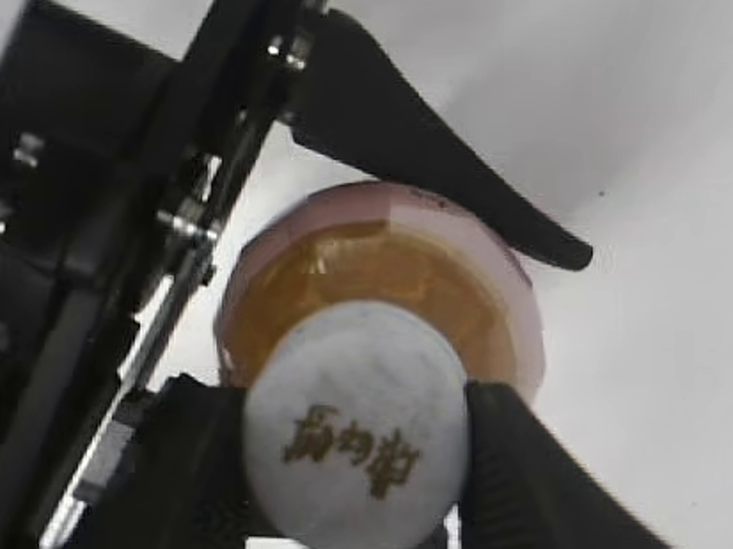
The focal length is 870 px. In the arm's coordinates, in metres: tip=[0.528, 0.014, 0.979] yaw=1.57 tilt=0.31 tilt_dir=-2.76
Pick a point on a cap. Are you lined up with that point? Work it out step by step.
Cap: pixel (355, 427)
Going straight down, the gripper lands at: (357, 452)
Error right in the picture ≈ 0.001 m
Error up in the picture ≈ 0.008 m
Picture right, in the arm's axes = (cos(yaw), sin(yaw)) = (cos(1.57), sin(1.57)) = (0.001, 1.000)
Picture up, in the arm's axes = (-sin(yaw), cos(yaw)) = (-1.000, 0.001)
Move = error right × picture right + error up × picture up = 0.001 × (0.001, 1.000) + 0.008 × (-1.000, 0.001) = (-0.008, 0.001) m
Target = tip + move = (0.528, 0.014) + (-0.008, 0.001) = (0.520, 0.015) m
Distance to move = √((-0.008)² + 0.001²) = 0.008 m
Lined up (within 0.02 m)? 0.008 < 0.02, so yes
